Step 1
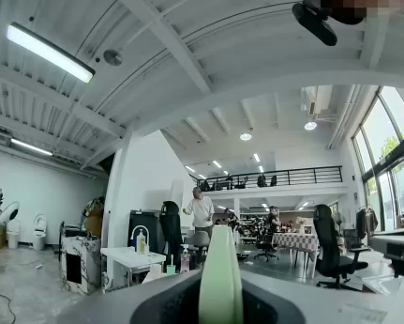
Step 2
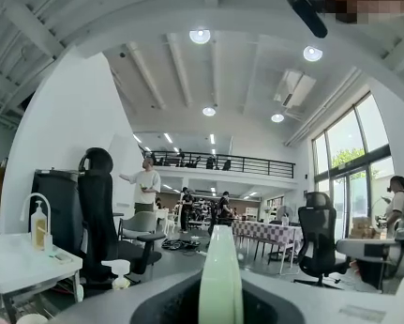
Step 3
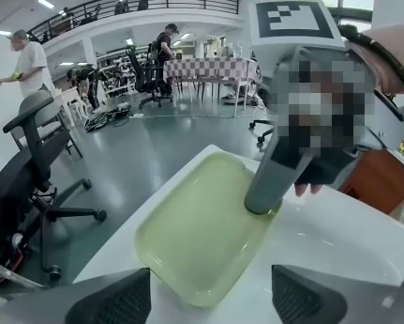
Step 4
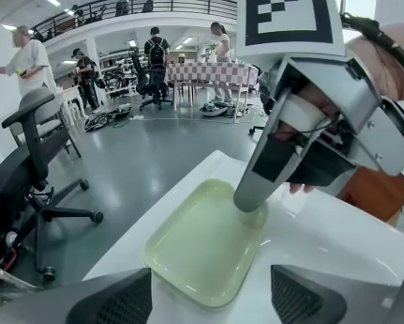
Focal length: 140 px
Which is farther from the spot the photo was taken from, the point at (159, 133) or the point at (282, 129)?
point at (159, 133)

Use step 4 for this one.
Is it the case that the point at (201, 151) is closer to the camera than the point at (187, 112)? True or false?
true

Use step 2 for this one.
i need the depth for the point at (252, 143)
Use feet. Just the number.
22.1

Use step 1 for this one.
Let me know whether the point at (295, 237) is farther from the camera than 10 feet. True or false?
false

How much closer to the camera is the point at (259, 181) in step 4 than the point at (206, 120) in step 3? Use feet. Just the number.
5.5

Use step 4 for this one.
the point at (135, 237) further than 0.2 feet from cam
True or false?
true

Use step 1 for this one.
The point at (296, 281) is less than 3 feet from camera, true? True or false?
false

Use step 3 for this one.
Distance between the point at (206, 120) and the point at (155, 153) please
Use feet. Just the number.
2.8

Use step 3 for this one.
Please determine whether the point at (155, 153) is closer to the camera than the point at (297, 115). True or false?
false

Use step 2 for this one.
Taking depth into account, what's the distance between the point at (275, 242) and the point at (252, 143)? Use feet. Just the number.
18.4

